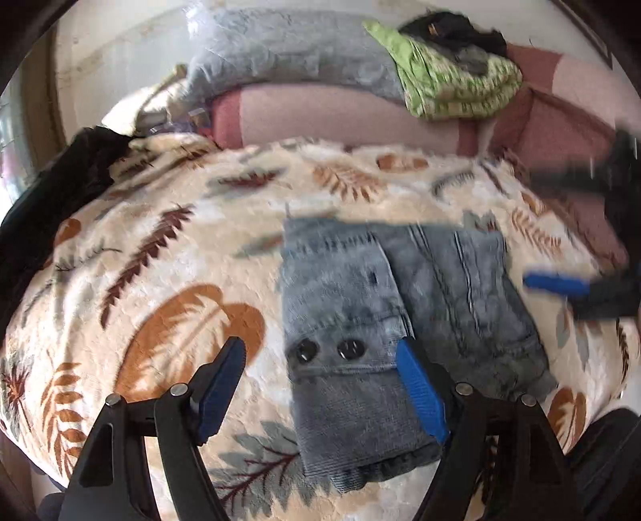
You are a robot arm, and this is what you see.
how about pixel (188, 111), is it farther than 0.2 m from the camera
Yes

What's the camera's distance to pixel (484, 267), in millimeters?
190 mm

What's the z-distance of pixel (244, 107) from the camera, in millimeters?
505 mm

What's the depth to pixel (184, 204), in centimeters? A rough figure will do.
33 cm

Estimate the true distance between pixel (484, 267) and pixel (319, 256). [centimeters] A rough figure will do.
15 cm

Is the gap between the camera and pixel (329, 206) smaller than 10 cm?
No

